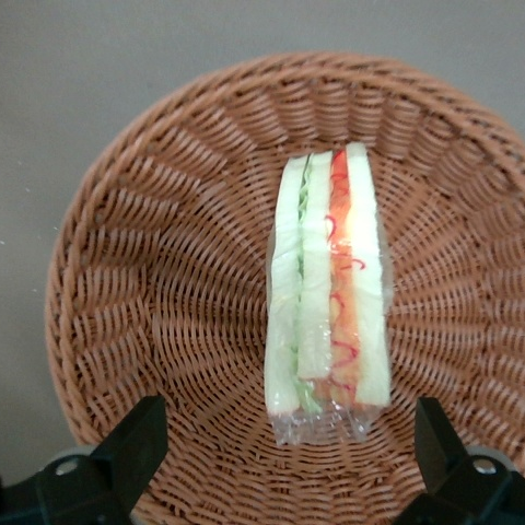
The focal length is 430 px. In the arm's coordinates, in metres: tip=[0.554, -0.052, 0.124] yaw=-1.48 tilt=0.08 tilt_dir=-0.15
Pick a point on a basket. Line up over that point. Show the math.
Basket: pixel (149, 275)
Where the gripper would land: (294, 401)
Error right in the image ≈ -0.096 m
Error up in the image ≈ 0.041 m
Image right, in the arm's axes = (cos(yaw), sin(yaw)) = (cos(-1.48), sin(-1.48)) = (0.091, -0.996)
Image up, in the arm's axes = (-sin(yaw), cos(yaw)) = (0.996, 0.091)
Move = error right · image right + error up · image up = -0.096 · (0.091, -0.996) + 0.041 · (0.996, 0.091) = (0.032, 0.099) m
Goal = tip + move = (0.554, -0.052) + (0.032, 0.099) = (0.586, 0.047) m
Distance to move = √(0.032² + 0.099²) = 0.104 m
Already lined up (within 0.02 m)? 0.104 ≥ 0.02, so no
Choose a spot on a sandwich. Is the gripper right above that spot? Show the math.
Sandwich: pixel (328, 291)
Where the gripper would land: (294, 401)
Error right in the image ≈ 0.015 m
Error up in the image ≈ 0.042 m
Image right, in the arm's axes = (cos(yaw), sin(yaw)) = (cos(-1.48), sin(-1.48)) = (0.091, -0.996)
Image up, in the arm's axes = (-sin(yaw), cos(yaw)) = (0.996, 0.091)
Move = error right · image right + error up · image up = 0.015 · (0.091, -0.996) + 0.042 · (0.996, 0.091) = (0.043, -0.011) m
Goal = tip + move = (0.554, -0.052) + (0.043, -0.011) = (0.597, -0.063) m
Distance to move = √(0.043² + (-0.011)²) = 0.044 m
Lined up (within 0.02 m)? 0.044 ≥ 0.02, so no
